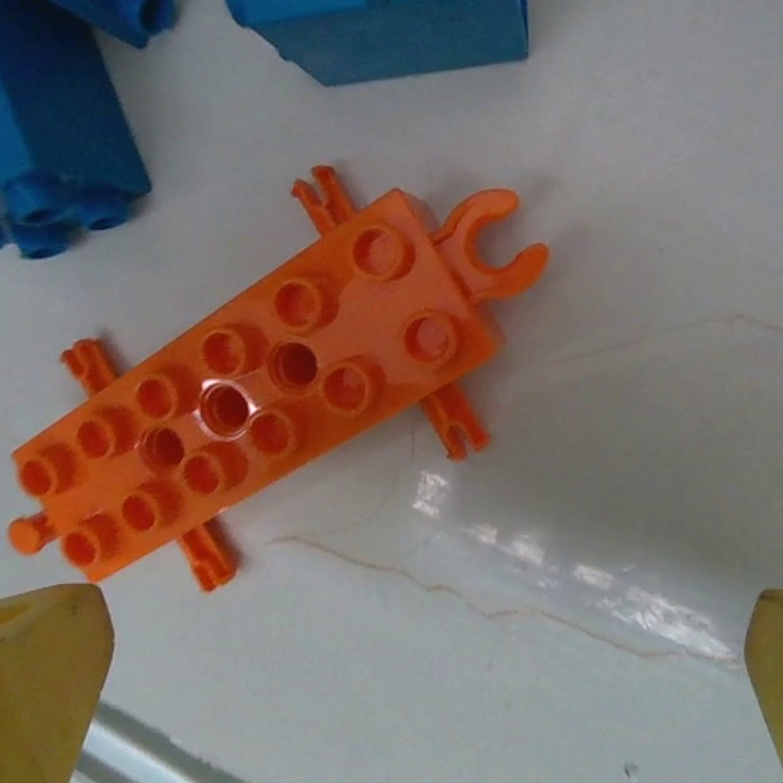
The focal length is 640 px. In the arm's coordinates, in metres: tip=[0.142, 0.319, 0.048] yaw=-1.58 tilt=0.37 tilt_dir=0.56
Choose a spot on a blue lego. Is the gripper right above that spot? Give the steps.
Blue lego: pixel (346, 41)
Where the gripper would land: (467, 531)
Error right in the image ≈ -0.016 m
Error up in the image ≈ 0.086 m
Image right, in the arm's axes = (cos(yaw), sin(yaw)) = (cos(-1.58), sin(-1.58)) = (-0.009, -1.000)
Image up, in the arm's axes = (-sin(yaw), cos(yaw)) = (1.000, -0.009)
Move = error right * image right + error up * image up = -0.016 * (-0.009, -1.000) + 0.086 * (1.000, -0.009) = (0.086, 0.015) m
Target = tip + move = (0.142, 0.319) + (0.086, 0.015) = (0.228, 0.334) m
Distance to move = sqrt(0.086^2 + 0.015^2) = 0.087 m
Lined up (within 0.02 m)? 0.087 >= 0.02, so no
